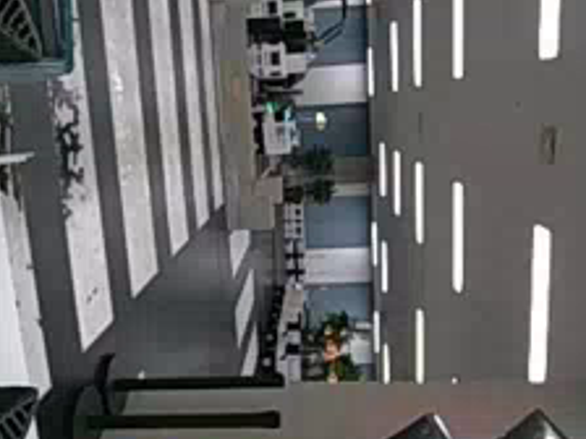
Compute the depth of the surface at [163, 293] in camera coordinates. (in feet)
Answer: approximately 12.6 ft
Please report the distance between the lens and the surface at [205, 189]. (in feet)
Answer: approximately 17.8 ft
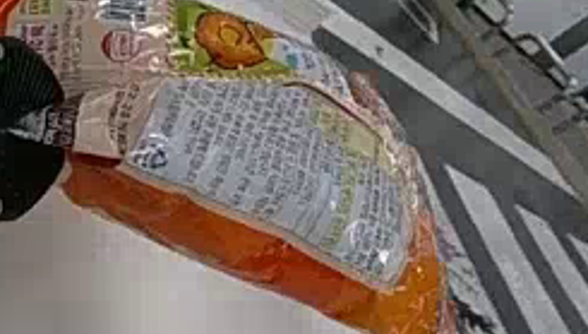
Compute the depth of the surface at [459, 109] in camera coordinates. (in feet)
Answer: approximately 15.5 ft
Please report the distance between the lens and the surface at [416, 133]. (in feet)
Answer: approximately 11.3 ft
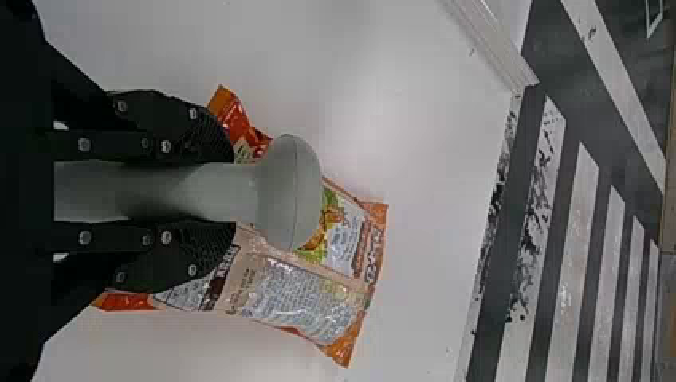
Compute the depth of the orange bag near [303, 293] in camera coordinates. (in feet)
Answer: approximately 0.9 ft
Please report the distance between the lens and the surface at [340, 124]. (in feet)
Answer: approximately 1.3 ft
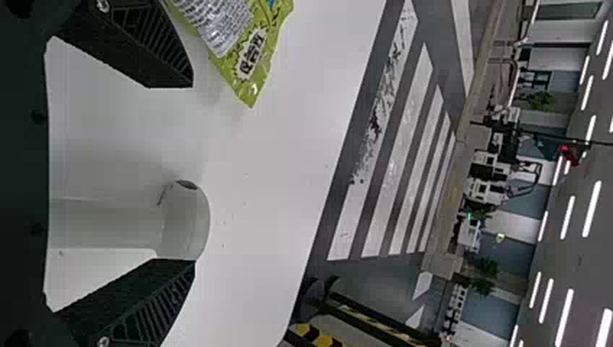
Compute the depth of the scanner near [184, 223] in camera coordinates. (in feet)
Answer: approximately 0.8 ft
Please report the distance between the lens and the surface at [385, 107]. (in feet)
Answer: approximately 8.8 ft
